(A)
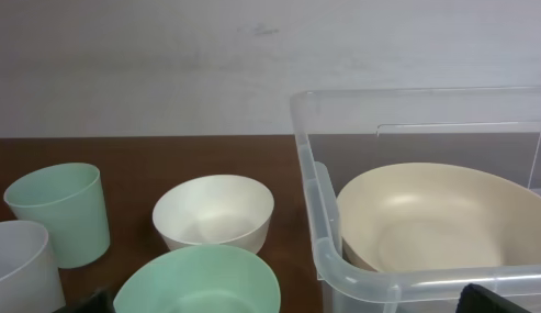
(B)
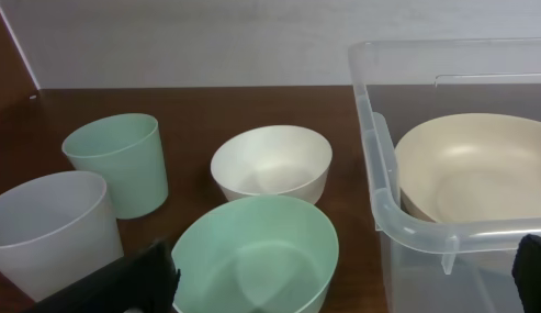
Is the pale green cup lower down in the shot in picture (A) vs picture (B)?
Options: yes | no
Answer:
yes
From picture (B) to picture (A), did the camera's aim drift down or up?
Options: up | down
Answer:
up
